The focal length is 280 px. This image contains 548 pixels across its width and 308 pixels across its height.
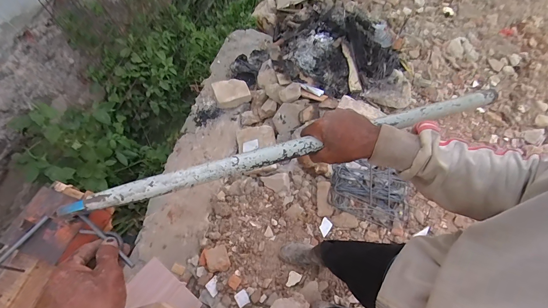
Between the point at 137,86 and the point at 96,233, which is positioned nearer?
the point at 96,233

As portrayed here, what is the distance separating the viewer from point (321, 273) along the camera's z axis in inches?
49.79

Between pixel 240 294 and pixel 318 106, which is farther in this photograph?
pixel 318 106

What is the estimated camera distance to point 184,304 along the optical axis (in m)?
1.158

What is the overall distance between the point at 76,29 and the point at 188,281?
1517 millimetres

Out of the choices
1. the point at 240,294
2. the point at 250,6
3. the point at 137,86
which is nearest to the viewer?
the point at 240,294

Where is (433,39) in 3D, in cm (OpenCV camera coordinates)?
(121.3, -87.4, 214.0)

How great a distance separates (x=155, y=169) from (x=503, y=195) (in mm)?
1919

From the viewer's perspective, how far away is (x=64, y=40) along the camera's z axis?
1567mm

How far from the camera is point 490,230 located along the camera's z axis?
30.8cm

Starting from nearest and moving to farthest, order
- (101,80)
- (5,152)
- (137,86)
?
(5,152) < (101,80) < (137,86)

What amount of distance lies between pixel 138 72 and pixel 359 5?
71.88 inches

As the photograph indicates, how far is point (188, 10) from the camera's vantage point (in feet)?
8.158

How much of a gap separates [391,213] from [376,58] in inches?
41.45

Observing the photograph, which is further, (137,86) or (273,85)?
(137,86)

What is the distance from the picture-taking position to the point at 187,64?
7.181 feet

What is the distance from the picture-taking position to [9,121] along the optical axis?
135.1 centimetres

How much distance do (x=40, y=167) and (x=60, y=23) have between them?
2.668 feet

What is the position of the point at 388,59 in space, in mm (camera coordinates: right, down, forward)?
(777, -640, 1910)

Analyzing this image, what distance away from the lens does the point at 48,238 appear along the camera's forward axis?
395mm

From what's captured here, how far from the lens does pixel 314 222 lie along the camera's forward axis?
1.394 meters

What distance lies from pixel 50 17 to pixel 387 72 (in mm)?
1982

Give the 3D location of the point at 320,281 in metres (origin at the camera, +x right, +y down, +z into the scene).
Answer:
(0.209, 0.573, 1.259)
